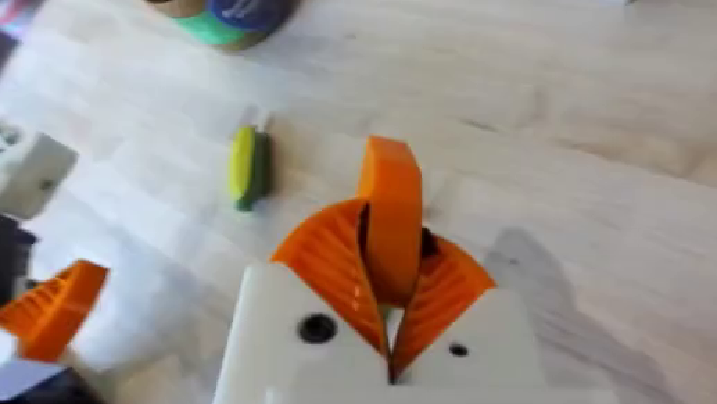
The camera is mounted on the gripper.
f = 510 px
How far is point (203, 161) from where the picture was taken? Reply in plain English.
The photo places point (203, 161) at a depth of 54.4 centimeters.

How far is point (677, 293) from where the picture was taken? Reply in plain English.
The photo places point (677, 293) at a depth of 29.9 centimeters.

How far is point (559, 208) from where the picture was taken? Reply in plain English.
The photo places point (559, 208) at a depth of 35.0 centimeters.

